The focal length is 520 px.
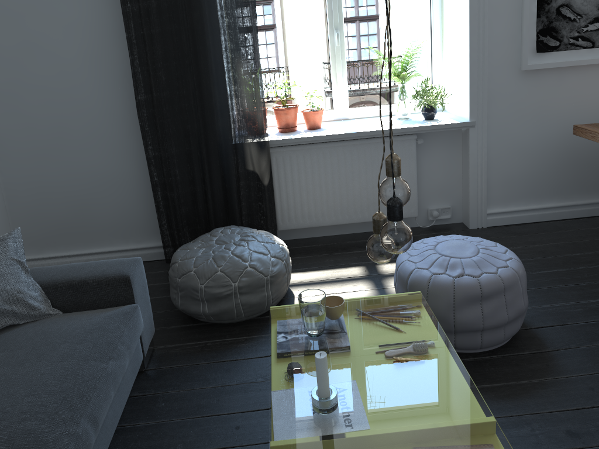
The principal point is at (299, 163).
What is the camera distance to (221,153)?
129 inches

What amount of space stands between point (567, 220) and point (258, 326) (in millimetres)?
2355

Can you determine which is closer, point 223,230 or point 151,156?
point 223,230

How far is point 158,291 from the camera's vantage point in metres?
3.10

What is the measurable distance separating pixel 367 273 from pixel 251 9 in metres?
1.72

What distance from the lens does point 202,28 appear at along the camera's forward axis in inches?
122

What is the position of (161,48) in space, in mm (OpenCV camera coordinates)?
(-824, -684, 3081)

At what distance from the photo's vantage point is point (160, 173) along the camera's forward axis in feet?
10.8

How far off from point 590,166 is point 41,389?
351 centimetres

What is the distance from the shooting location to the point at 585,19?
3.33m

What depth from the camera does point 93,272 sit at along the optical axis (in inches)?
89.4

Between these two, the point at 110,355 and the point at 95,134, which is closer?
the point at 110,355

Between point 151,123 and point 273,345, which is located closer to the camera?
point 151,123

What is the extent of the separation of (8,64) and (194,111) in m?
1.20

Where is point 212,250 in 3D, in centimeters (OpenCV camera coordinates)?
(-46, 47, 275)

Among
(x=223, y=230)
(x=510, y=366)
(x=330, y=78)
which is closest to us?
(x=510, y=366)

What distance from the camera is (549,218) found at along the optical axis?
363cm

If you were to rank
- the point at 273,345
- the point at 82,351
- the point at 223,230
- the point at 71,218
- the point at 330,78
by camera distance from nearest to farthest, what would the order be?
the point at 82,351 < the point at 223,230 < the point at 71,218 < the point at 330,78 < the point at 273,345

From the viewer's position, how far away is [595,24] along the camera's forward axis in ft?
11.0

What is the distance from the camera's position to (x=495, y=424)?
8.59 metres

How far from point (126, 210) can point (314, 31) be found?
5.97 ft

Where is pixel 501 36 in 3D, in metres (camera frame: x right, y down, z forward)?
(1.30, -0.82, 3.33)

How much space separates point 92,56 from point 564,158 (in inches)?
126
